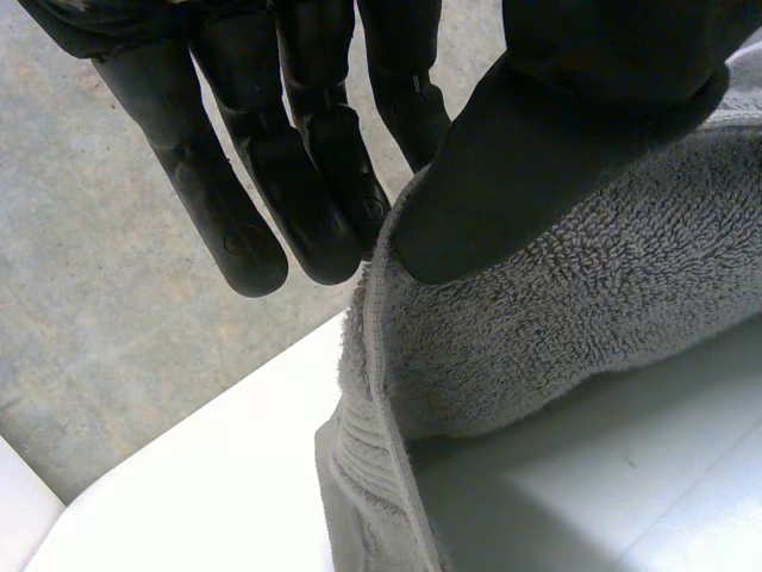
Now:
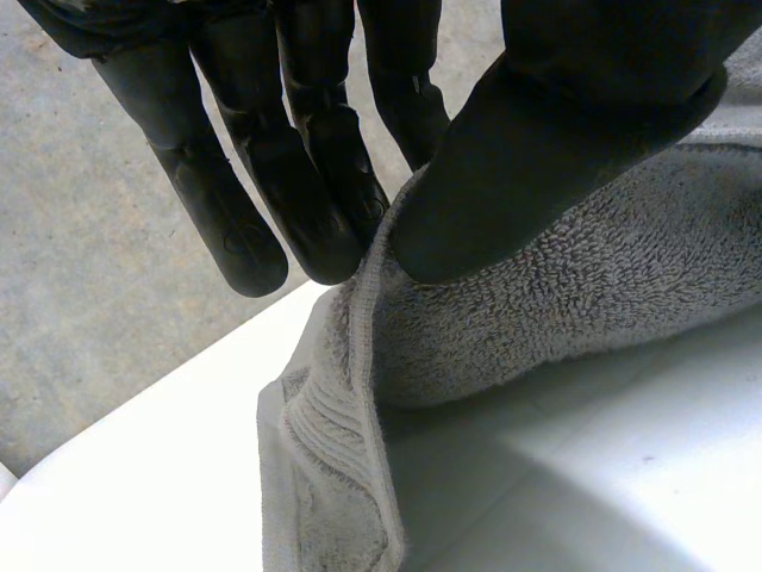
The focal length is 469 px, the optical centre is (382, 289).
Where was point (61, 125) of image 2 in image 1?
[112, 160]
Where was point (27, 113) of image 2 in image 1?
[82, 149]
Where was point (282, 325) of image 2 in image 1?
[324, 354]
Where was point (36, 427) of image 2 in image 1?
[83, 453]
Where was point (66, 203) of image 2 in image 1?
[115, 234]
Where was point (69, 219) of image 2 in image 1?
[118, 250]
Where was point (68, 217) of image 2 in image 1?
[117, 248]
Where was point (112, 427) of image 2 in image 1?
[157, 455]
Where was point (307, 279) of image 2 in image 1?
[347, 306]
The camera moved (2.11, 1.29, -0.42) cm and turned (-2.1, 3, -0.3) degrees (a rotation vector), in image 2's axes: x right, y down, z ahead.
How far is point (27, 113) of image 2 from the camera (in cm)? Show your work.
In image 1: (82, 149)
Lens distortion: small
Corrected for the turn = (82, 149) rotated by (2.1, -3, 0.3) degrees = (43, 123)
Shift in x = 43 − 27 = 16 px
Pixels from centre = 43 − 382 = -339 px
Depth = (focal length × move right − pixels from centre × move ahead) ÷ shift = (469 × 2.11 − (-339) × (-0.42)) ÷ 16 = (989.59 − 142.38) ÷ 16 = 847.21 ÷ 16 = 53.0 cm
